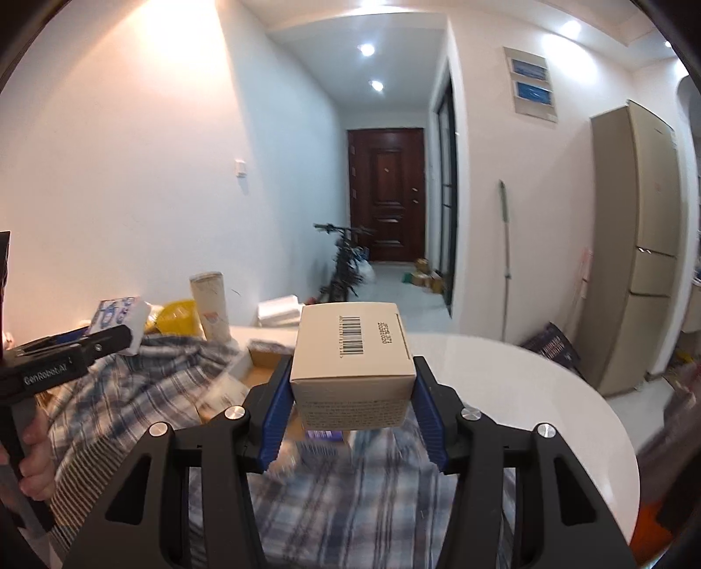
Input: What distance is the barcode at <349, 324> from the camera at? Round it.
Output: 12 centimetres
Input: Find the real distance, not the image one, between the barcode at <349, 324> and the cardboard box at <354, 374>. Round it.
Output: 3 centimetres
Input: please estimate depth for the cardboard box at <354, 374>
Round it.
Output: 10 centimetres
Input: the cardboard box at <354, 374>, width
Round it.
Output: 5 centimetres
